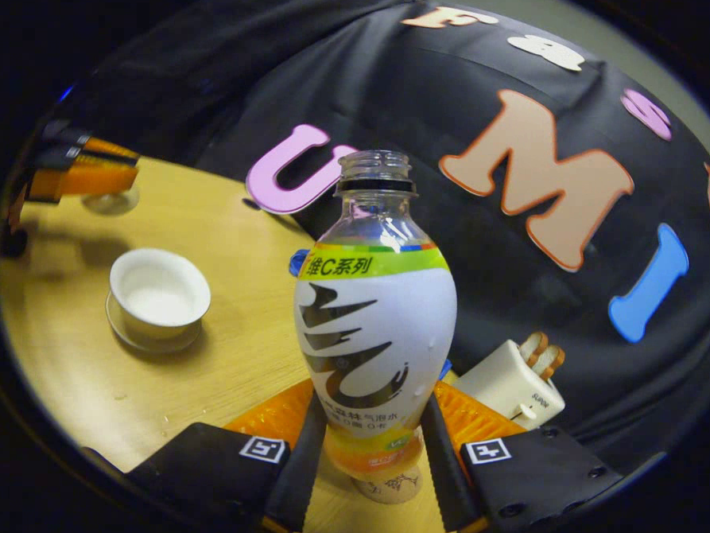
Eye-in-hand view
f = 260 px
Of the spot at pixel (433, 129) and the spot at pixel (525, 118), which lies nearer to the camera?
a: the spot at pixel (525, 118)
b: the spot at pixel (433, 129)
a
I'd like the distance from the camera to the spot at pixel (439, 293).
a: 0.132 m
b: 0.073 m
b
The spot at pixel (493, 411) nearer to the lens than the spot at pixel (460, 215)?
a: No
b: Yes
b
Tell me the distance from the viewpoint to the spot at pixel (330, 247).
a: 0.048 m
b: 0.077 m
c: 0.123 m
b
How far does the spot at pixel (457, 411) lie from the point of view of this shot?
a: 0.049 m
b: 0.087 m
c: 0.015 m
d: 0.027 m
b
